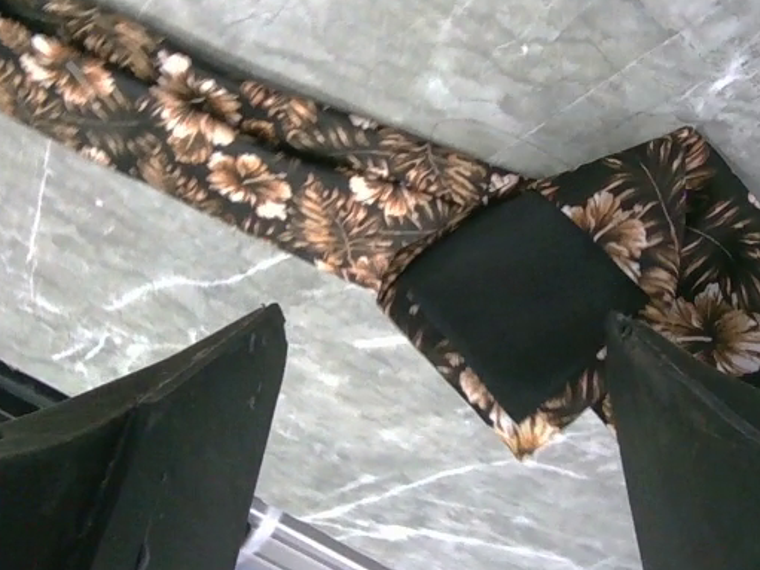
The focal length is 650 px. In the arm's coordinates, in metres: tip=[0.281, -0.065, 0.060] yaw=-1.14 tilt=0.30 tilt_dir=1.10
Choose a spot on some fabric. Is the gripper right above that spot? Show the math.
Fabric: at (329, 182)
Going straight down, the gripper lands at: (466, 248)
Offset right in the picture ≈ -0.044 m
Offset up in the picture ≈ 0.006 m
Picture right, in the arm's axes = (cos(yaw), sin(yaw)) = (cos(-1.14), sin(-1.14)) = (0.418, -0.909)
Picture up, in the arm's axes = (-sin(yaw), cos(yaw)) = (0.909, 0.418)
Move = offset right * picture right + offset up * picture up = -0.044 * (0.418, -0.909) + 0.006 * (0.909, 0.418) = (-0.013, 0.043) m
New position = tip + move = (0.281, -0.065) + (-0.013, 0.043) = (0.268, -0.022) m
Length of the move = sqrt((-0.013)^2 + 0.043^2) = 0.045 m
Lined up (within 0.02 m)? 0.045 >= 0.02, so no
